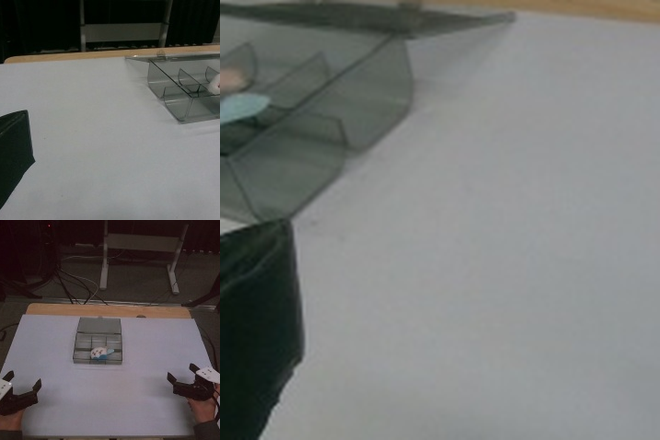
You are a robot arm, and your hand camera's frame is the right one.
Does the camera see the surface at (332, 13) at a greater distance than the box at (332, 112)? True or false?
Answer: true
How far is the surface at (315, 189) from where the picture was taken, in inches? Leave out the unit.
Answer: 12.0
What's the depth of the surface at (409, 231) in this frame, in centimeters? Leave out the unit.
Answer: 27.2
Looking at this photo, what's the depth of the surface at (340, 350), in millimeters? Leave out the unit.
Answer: 228
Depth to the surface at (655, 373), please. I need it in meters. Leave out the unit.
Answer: 0.194
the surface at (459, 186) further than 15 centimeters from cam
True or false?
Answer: true
